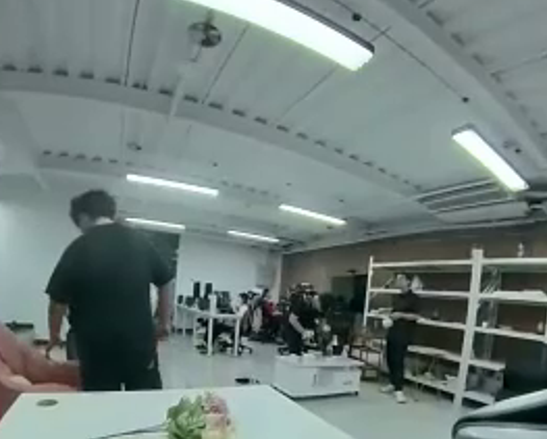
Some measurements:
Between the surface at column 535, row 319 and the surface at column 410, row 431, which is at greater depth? surface at column 535, row 319
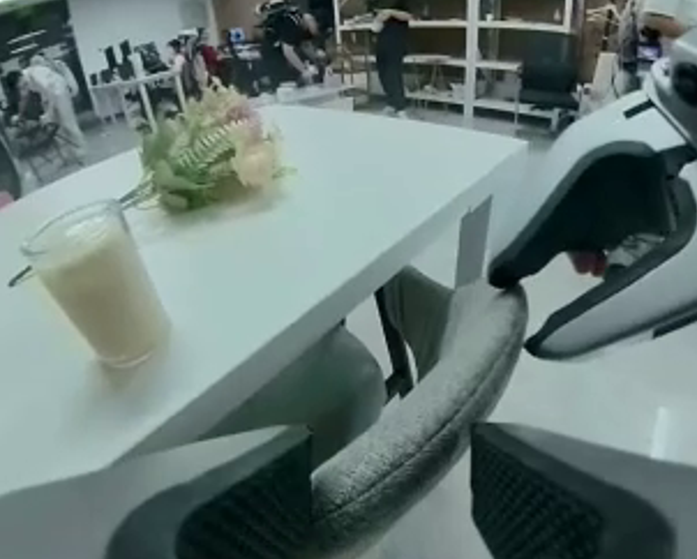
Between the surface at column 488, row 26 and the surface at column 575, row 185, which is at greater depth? surface at column 488, row 26
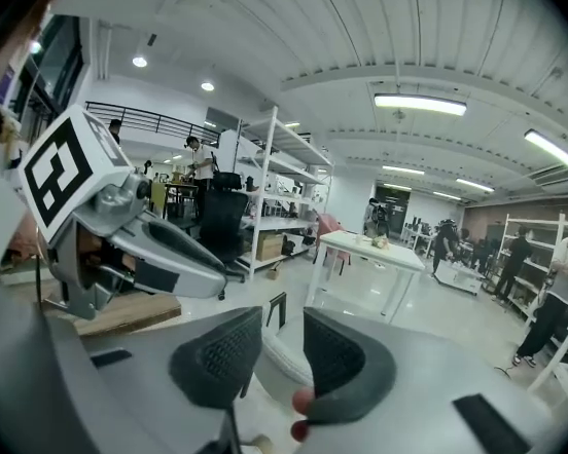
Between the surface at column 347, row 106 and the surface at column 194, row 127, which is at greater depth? surface at column 194, row 127
